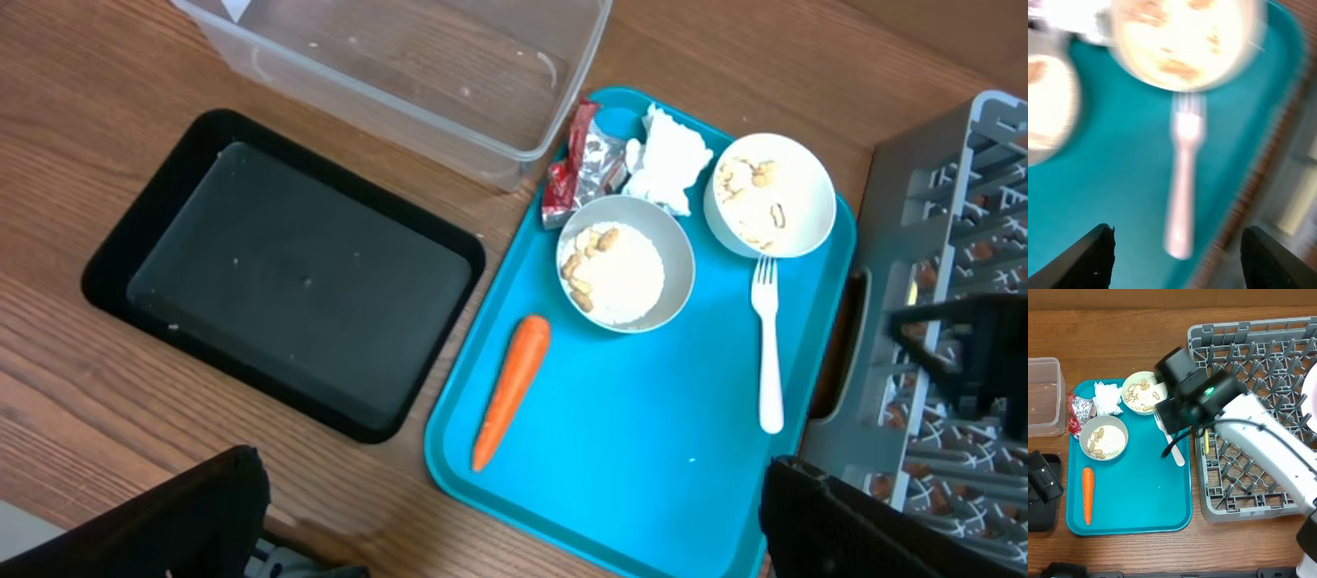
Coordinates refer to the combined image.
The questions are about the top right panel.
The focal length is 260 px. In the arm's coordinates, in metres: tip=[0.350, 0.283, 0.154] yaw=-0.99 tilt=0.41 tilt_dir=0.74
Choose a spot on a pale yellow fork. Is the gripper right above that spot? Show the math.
Pale yellow fork: at (1183, 193)
Going straight down, the gripper lands at: (1188, 177)
Gap right in the picture ≈ -0.005 m
Gap up in the picture ≈ -0.015 m
Picture right, in the arm's axes = (cos(yaw), sin(yaw)) = (cos(-0.99), sin(-0.99)) = (0.549, -0.836)
Picture up, in the arm's axes = (-sin(yaw), cos(yaw)) = (0.836, 0.549)
Move = gap right × picture right + gap up × picture up = -0.005 × (0.549, -0.836) + (-0.015) × (0.836, 0.549) = (-0.015, -0.004) m
Goal = tip + move = (0.350, 0.283) + (-0.015, -0.004) = (0.335, 0.279) m
Length of the move = √((-0.015)² + (-0.004)²) = 0.016 m
Lined up (within 0.02 m)? 0.016 < 0.02, so yes
